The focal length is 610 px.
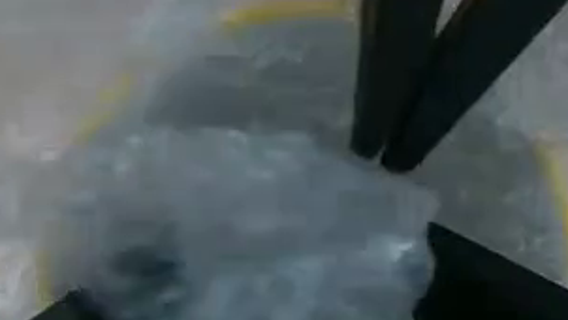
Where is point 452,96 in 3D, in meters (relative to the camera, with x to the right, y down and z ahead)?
(0.027, -0.010, 0.100)

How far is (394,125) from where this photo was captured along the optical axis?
0.342 feet

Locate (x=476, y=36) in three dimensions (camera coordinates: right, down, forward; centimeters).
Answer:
(3.0, -1.9, 9.6)

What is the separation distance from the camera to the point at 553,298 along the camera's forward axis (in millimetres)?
76

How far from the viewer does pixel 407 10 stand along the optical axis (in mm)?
97

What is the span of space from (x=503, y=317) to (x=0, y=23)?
0.584 ft

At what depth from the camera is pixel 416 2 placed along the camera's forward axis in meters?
0.10

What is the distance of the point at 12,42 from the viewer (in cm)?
19.1

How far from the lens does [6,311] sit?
0.581ft

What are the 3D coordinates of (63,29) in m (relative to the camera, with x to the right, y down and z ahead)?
(-0.071, -0.042, 0.191)

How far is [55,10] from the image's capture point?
0.631ft

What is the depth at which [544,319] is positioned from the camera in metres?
0.07

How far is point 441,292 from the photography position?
9.1 centimetres
